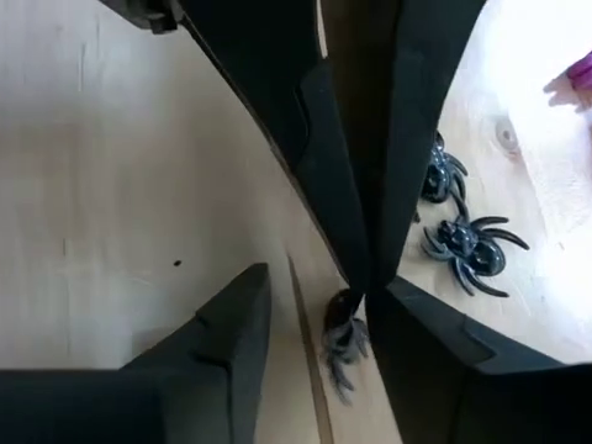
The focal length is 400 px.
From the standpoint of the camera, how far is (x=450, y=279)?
0.118m

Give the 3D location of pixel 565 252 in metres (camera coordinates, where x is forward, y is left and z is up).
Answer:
(0.129, -0.086, -0.010)

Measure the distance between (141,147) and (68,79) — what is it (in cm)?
2.8

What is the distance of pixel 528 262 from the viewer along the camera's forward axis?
0.125m

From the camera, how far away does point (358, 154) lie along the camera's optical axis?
0.079 meters

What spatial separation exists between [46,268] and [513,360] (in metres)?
0.101

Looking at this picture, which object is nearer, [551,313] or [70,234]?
[70,234]

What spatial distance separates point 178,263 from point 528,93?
132 millimetres

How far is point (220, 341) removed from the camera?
66 millimetres

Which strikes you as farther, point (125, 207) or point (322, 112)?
point (125, 207)

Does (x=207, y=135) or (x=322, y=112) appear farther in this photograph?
(x=207, y=135)

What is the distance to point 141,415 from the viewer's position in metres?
0.035

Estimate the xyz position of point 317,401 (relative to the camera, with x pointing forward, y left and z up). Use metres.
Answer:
(0.102, -0.005, -0.045)

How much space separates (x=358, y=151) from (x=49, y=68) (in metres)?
0.090

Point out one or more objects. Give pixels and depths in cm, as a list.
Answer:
- tiny black spider [342, 336]: 10.6 cm

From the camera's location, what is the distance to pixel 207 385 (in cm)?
4.8

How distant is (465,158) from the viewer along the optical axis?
130 mm

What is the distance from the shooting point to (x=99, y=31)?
114 millimetres
